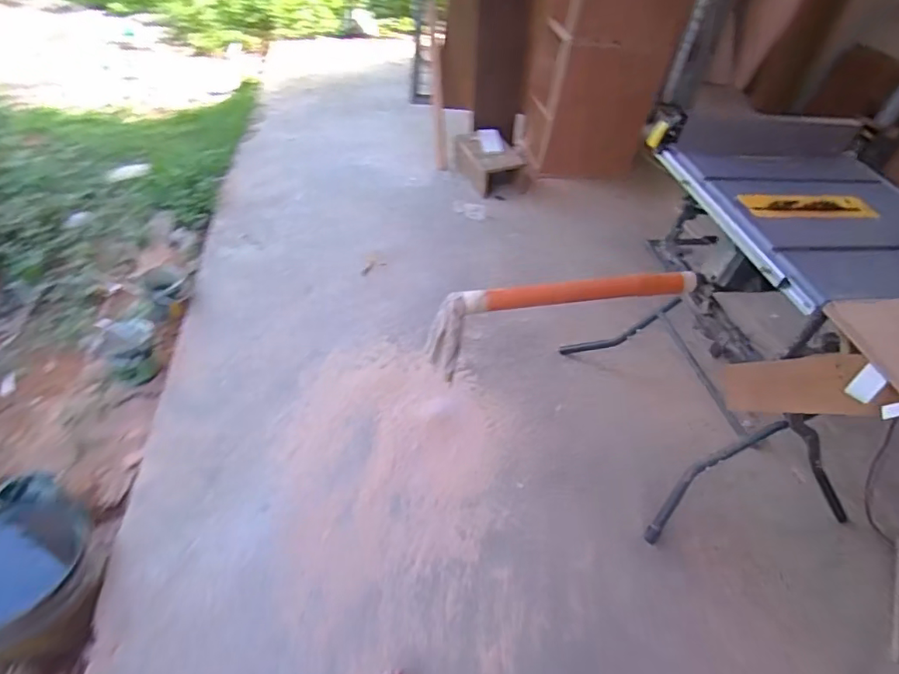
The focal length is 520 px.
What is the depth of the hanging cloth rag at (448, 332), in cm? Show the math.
Endpoints: (462, 293), (443, 377)
Real span: about 23.4 cm
Span in pixels = sqrt((462 - 443)^2 + (377 - 293)^2) = 86 px
Depth = focal length * real span / span in pixels = 520 * 23.4 / 86 = 141.5 cm
